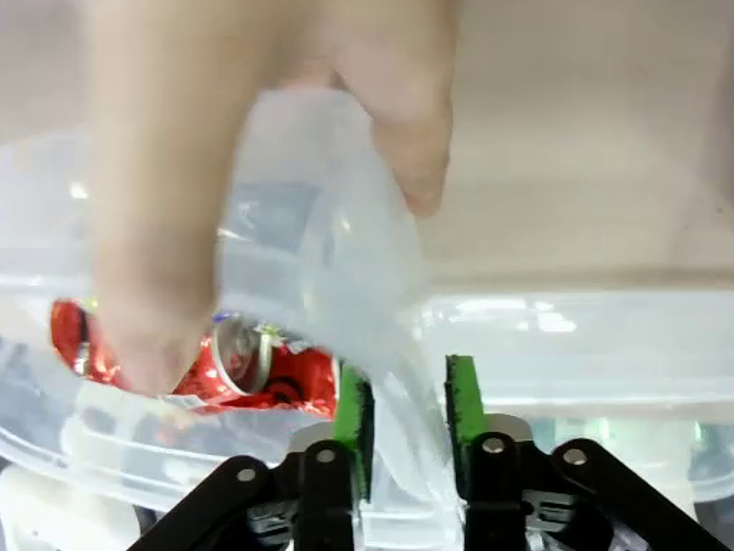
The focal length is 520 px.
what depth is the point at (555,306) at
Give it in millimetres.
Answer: From where the picture was taken, the point at (555,306) is about 371 millimetres away.
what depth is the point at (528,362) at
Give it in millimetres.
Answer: From where the picture was taken, the point at (528,362) is about 403 millimetres away.
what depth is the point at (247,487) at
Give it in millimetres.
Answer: From where the picture was taken, the point at (247,487) is about 100 millimetres away.
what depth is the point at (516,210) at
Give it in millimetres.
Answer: From where the picture was taken, the point at (516,210) is about 313 millimetres away.
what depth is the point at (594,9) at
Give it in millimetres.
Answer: From where the picture was taken, the point at (594,9) is about 208 millimetres away.
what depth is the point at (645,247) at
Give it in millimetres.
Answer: From where the picture was taken, the point at (645,247) is about 312 millimetres away.
